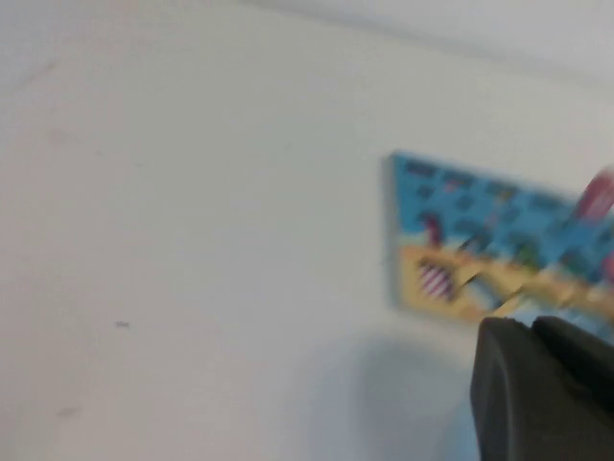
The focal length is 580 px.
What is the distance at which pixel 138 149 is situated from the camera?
1.245 feet

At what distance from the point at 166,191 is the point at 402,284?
0.494 feet

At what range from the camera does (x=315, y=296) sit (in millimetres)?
313

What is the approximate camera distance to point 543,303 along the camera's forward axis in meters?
0.352

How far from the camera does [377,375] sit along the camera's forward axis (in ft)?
0.926

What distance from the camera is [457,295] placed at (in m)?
0.338

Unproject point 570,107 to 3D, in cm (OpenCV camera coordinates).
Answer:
(29.0, -14.3, 65.1)

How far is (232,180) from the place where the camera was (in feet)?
1.245

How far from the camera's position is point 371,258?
0.352 meters

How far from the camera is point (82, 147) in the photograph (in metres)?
0.365

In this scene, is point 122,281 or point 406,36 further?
point 406,36

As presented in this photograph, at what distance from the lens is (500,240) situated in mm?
398

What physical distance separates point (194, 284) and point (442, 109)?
352 millimetres

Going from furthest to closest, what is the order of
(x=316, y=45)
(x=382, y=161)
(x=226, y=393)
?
(x=316, y=45), (x=382, y=161), (x=226, y=393)

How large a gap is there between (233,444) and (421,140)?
333 mm

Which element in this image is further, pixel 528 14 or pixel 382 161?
pixel 528 14

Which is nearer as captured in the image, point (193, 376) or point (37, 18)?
point (193, 376)

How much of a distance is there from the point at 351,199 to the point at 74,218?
17.7 cm

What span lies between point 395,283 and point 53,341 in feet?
0.602

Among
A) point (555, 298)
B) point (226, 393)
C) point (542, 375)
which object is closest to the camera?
point (542, 375)

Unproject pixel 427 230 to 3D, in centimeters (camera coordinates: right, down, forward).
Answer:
(7.8, -0.3, 38.4)

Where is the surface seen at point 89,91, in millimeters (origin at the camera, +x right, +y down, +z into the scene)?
(-158, -104, 425)

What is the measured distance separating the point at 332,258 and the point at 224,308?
8.1 cm
